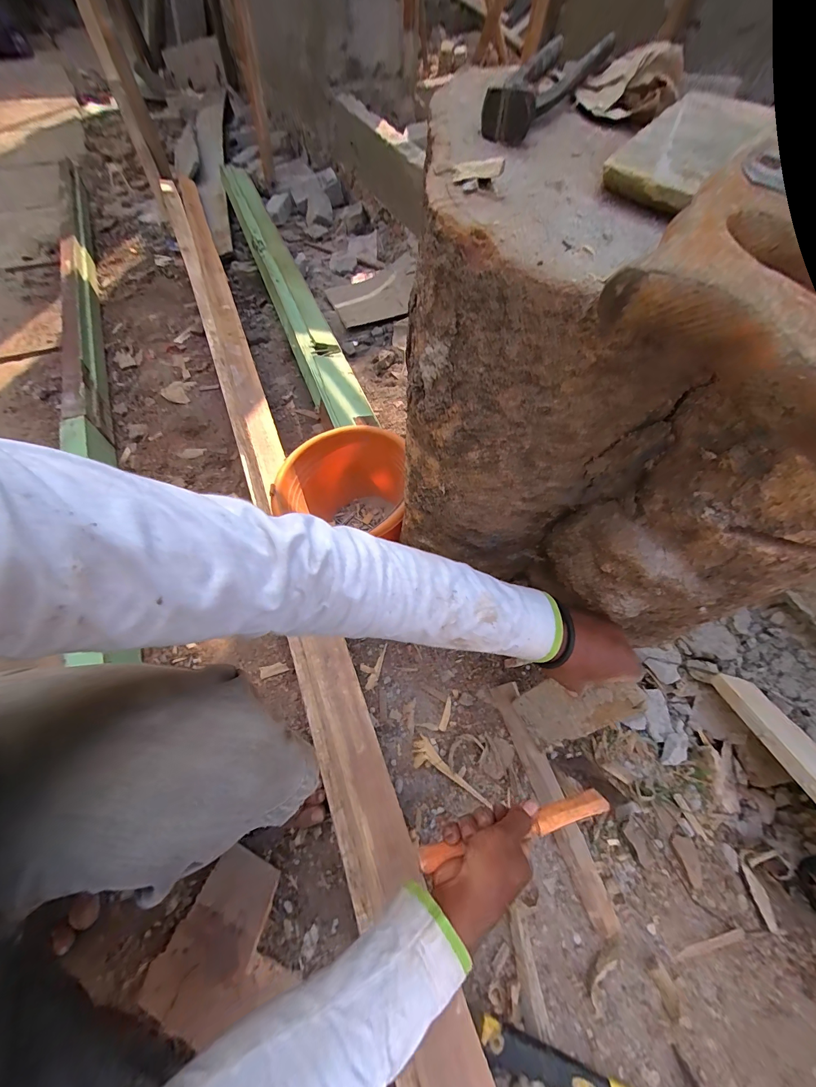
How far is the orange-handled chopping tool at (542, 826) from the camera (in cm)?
42.8
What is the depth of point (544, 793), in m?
0.507
